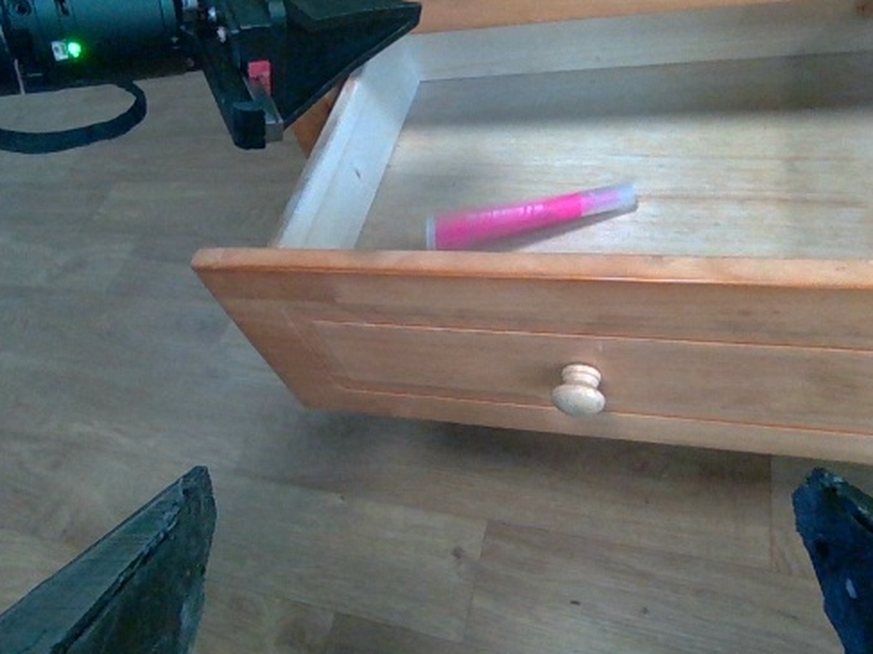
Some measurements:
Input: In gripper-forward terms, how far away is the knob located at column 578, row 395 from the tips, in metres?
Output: roughly 0.188 metres
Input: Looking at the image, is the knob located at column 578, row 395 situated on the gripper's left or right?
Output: right
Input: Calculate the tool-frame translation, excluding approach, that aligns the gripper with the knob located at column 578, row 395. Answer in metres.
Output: right: 0.056 metres / down: 0.118 metres
